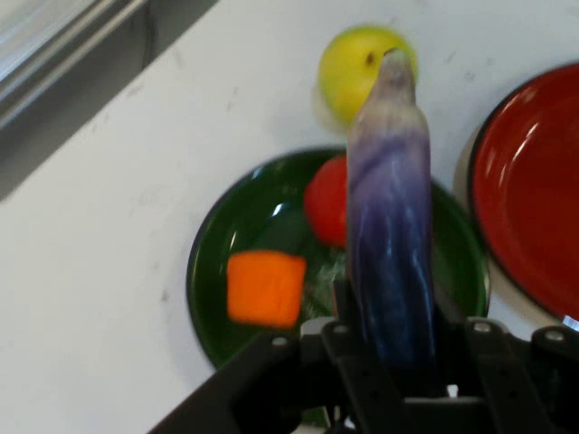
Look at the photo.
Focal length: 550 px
Q1. Quick one: the green plate at pixel (213,289) or the eggplant at pixel (391,235), which is farther out from the camera?
A1. the green plate

Q2. How far away does the spot at (494,100) sit from the point where this was shot?
A2. 48.4cm

Q3. farther from camera: the spot at (23,334) or the orange block at pixel (264,287)?
A3. the spot at (23,334)

